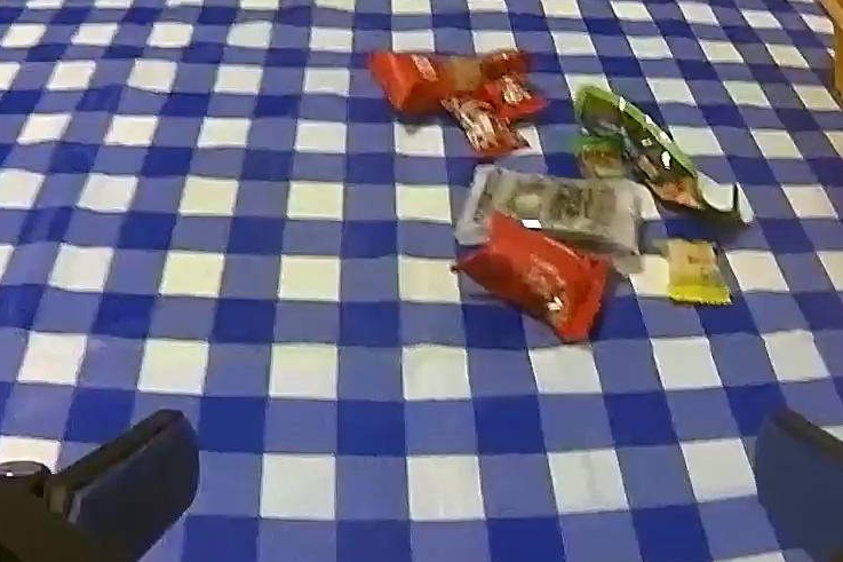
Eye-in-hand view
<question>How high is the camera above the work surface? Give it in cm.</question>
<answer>About 27.4 centimetres</answer>
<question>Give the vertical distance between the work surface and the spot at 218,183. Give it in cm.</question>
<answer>About 0.0 centimetres</answer>
